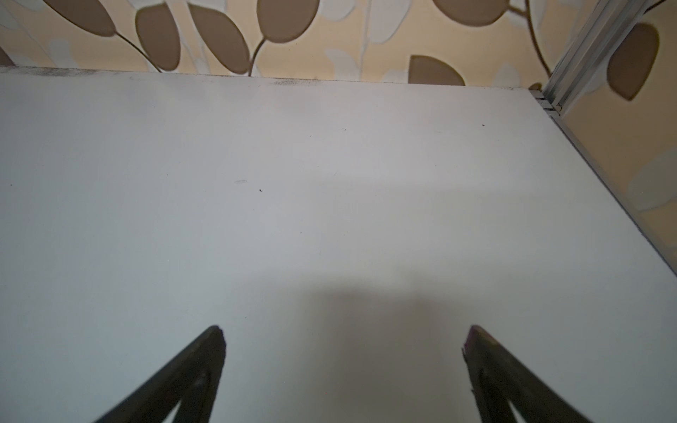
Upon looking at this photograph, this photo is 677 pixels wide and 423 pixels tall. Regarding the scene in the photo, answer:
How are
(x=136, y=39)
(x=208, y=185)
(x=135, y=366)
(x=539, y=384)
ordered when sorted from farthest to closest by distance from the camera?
(x=136, y=39) > (x=208, y=185) > (x=135, y=366) > (x=539, y=384)

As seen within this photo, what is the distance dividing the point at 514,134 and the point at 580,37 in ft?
0.51

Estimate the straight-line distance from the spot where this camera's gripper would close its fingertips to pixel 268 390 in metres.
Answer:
0.08

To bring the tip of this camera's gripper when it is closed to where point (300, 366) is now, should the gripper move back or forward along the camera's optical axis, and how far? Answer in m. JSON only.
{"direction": "forward", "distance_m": 0.055}

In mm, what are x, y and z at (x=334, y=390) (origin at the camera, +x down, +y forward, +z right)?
(102, 143, -5)

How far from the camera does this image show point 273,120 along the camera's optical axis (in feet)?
1.04

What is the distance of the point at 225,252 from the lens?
0.643 ft

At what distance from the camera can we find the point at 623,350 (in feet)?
0.51

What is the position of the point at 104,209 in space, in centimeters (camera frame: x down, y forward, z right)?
(0.1, 22.1, -22.2)

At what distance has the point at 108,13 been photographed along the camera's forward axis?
1.125 feet

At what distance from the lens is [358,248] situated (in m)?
0.20

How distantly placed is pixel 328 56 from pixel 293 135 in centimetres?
18.0

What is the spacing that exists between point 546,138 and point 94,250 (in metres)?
0.50

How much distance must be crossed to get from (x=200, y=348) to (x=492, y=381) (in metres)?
0.10

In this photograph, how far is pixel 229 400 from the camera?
13.9cm

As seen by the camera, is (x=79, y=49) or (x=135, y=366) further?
(x=79, y=49)

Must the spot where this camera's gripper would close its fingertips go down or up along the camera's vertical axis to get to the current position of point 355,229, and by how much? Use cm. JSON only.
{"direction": "up", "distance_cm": 3.3}

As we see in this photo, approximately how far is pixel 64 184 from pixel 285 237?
0.783 feet

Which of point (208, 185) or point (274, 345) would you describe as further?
point (208, 185)

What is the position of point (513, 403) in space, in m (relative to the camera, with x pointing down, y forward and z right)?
(0.052, 0.068, 0.049)

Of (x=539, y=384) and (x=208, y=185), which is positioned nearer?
(x=539, y=384)

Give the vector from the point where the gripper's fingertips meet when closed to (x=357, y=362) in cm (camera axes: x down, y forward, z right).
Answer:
(4.1, 5.6, 0.9)

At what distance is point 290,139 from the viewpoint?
0.953ft

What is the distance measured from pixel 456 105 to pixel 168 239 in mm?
383

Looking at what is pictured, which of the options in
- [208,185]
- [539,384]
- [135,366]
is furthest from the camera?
[208,185]

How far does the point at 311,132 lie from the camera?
11.85 inches

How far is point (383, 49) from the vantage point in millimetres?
384
